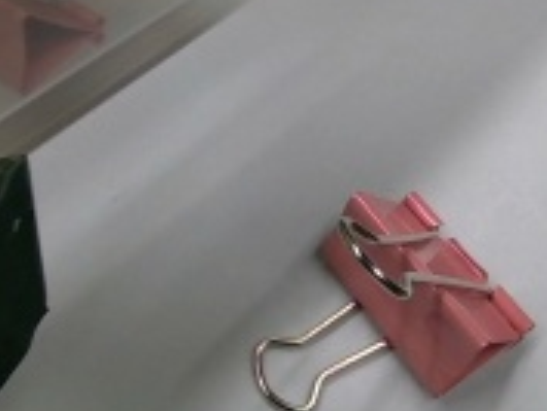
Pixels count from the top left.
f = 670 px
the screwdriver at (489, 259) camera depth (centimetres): Not visible.
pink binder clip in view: True.
